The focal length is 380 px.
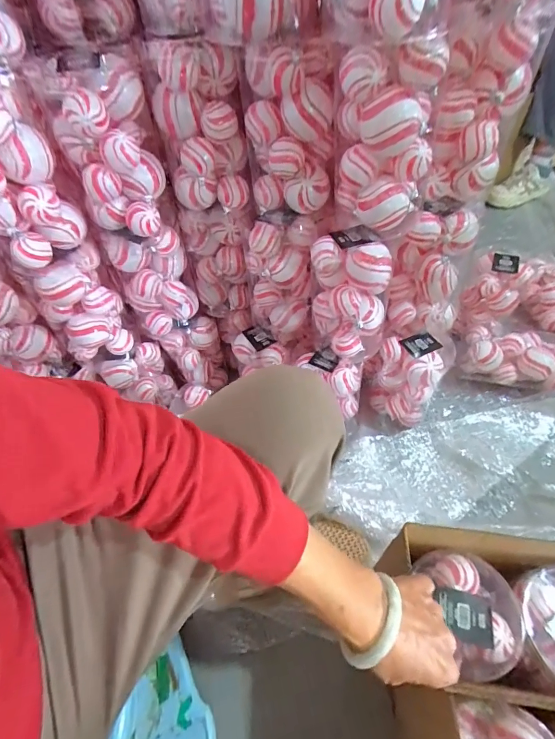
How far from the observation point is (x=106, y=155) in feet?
1.675

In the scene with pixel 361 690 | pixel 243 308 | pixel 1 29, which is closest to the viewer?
pixel 1 29

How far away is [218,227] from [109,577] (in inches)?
20.63

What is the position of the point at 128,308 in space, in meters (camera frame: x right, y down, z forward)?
(-0.316, -0.130, 0.809)

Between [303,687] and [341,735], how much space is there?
7.4cm

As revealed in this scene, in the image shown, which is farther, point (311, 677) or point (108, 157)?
point (311, 677)

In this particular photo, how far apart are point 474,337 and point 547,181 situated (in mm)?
1065

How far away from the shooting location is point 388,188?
1.644 ft

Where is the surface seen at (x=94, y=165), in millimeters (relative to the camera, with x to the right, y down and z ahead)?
(-245, -274, 512)

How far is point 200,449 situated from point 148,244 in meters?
0.439

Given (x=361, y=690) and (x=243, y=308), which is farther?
(x=243, y=308)

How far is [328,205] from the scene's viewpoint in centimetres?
58.5

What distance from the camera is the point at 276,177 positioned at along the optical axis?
552 mm

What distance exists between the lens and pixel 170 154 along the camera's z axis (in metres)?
0.676

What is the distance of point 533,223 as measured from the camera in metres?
1.366

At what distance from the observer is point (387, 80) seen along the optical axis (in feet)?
1.406

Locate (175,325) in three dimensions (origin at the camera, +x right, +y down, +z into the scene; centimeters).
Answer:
(-20.6, -8.9, 77.2)

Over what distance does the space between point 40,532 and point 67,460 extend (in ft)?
0.562

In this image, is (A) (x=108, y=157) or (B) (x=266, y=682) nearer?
(A) (x=108, y=157)

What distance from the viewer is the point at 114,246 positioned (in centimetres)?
61.5

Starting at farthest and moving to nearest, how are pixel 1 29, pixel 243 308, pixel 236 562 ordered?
pixel 243 308
pixel 1 29
pixel 236 562

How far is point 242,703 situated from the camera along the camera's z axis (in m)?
0.579

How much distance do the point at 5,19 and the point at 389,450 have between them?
0.865 m
